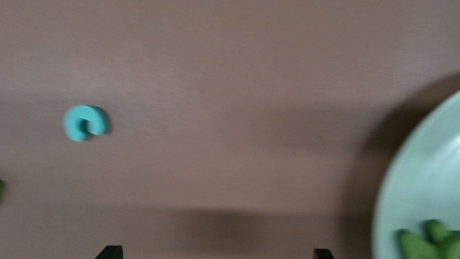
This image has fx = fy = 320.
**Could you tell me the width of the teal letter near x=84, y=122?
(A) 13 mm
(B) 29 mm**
(B) 29 mm

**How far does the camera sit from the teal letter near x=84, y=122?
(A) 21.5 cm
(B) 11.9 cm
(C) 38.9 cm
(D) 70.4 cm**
(A) 21.5 cm

